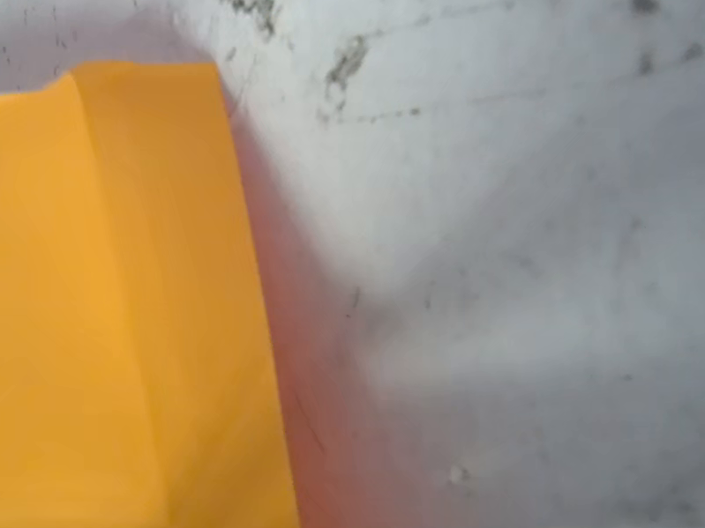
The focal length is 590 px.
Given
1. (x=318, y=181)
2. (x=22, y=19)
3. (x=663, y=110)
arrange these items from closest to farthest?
(x=663, y=110) < (x=318, y=181) < (x=22, y=19)

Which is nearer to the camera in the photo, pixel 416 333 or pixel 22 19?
pixel 416 333

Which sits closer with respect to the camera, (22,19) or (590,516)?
(590,516)

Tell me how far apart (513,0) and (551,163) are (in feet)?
0.072

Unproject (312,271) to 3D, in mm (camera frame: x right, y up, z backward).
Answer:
(-8, -1, -116)

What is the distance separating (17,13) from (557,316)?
6.25 inches

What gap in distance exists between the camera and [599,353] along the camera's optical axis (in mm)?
93

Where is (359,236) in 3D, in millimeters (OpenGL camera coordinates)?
(0, 4, -111)

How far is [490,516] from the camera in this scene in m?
0.103

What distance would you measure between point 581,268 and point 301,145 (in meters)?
0.051

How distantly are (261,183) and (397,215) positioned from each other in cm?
3.0

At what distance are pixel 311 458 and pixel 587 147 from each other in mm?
71

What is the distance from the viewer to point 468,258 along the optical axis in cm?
10.1

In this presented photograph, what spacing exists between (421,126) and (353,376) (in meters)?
0.043

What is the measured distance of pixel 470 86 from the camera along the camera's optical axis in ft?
0.324

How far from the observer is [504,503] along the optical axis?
0.102m

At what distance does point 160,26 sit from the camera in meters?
0.131

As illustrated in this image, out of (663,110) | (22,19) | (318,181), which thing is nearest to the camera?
(663,110)

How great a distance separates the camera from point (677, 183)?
0.285 feet

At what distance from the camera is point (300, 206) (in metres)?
0.116

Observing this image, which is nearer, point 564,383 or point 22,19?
point 564,383

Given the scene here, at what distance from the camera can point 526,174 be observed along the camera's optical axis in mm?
96

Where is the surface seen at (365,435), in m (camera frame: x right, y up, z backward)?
(0.002, -0.031, -0.114)
